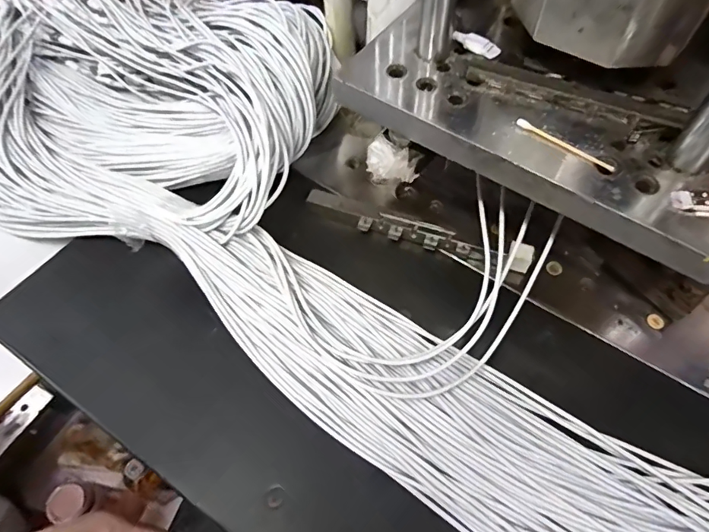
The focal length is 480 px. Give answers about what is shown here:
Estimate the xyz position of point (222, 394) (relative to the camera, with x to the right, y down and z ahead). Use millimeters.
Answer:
(-138, 136, 519)

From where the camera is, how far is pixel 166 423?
49.9 centimetres

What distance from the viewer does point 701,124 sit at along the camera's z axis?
26.8cm

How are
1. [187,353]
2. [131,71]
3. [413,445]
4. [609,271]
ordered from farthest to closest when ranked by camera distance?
1. [131,71]
2. [187,353]
3. [609,271]
4. [413,445]

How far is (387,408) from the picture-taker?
327 mm

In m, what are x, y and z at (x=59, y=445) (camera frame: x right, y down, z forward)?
(-0.592, 0.364, 1.024)

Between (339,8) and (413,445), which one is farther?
(339,8)

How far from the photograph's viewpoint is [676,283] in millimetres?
355

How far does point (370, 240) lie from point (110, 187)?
22.7cm

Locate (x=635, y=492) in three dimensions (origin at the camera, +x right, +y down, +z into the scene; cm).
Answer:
(18.4, 14.8, 29.9)

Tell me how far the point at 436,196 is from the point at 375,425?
0.23 meters

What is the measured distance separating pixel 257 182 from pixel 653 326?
338 mm

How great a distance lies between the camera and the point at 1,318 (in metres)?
0.42

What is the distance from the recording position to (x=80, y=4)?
0.55m

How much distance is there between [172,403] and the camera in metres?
0.50

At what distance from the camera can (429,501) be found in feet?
1.01

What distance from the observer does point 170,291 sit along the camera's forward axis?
1.602 ft

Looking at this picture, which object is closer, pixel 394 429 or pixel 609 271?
pixel 394 429

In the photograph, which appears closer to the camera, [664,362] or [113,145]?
[664,362]

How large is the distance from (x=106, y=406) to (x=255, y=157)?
0.28 m

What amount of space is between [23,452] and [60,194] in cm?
77.4

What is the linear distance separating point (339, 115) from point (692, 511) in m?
0.44

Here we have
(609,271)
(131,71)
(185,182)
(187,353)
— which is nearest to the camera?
(609,271)
